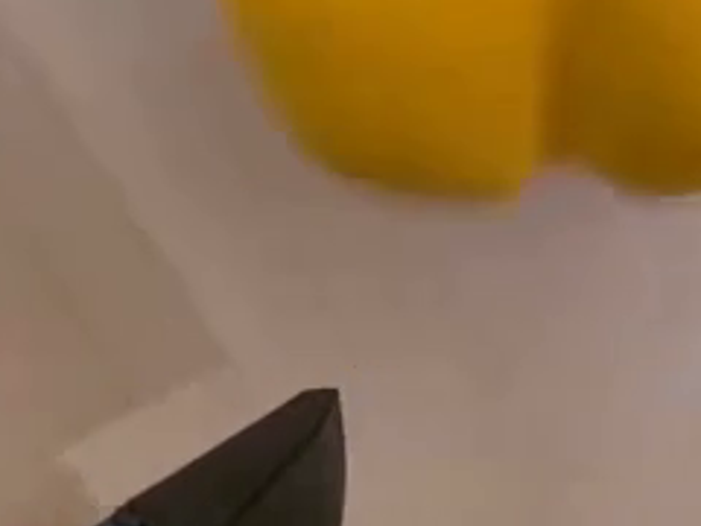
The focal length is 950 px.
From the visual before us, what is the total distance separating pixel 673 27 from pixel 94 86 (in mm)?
108

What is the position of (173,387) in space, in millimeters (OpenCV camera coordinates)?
(-33, 24, 184)

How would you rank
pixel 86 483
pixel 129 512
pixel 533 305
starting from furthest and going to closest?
1. pixel 86 483
2. pixel 533 305
3. pixel 129 512

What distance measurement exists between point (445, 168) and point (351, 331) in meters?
0.073

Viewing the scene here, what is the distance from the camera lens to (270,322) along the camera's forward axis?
0.174 m

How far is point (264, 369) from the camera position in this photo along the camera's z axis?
7.00 inches

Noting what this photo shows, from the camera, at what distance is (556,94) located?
3.76 inches

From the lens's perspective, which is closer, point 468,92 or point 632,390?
point 468,92

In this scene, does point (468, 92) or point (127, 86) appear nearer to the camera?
point (468, 92)

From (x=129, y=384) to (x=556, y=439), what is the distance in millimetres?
81

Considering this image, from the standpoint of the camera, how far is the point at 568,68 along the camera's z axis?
9.2cm

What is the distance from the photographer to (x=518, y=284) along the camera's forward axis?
0.160 meters

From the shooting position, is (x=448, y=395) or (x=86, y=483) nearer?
(x=448, y=395)

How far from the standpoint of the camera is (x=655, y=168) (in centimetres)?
10.1

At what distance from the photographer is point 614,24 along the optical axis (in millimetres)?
87

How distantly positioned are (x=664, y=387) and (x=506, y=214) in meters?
0.042

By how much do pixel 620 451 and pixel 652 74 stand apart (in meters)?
0.096

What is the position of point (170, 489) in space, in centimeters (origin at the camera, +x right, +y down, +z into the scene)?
(-1.4, 1.9, 7.9)

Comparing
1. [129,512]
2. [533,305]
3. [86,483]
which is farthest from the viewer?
[86,483]

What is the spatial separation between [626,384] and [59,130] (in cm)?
10.7

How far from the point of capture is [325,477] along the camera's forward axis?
0.098 metres

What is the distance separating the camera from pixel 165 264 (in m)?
0.175

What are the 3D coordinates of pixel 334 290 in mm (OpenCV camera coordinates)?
(-2, 5, 169)
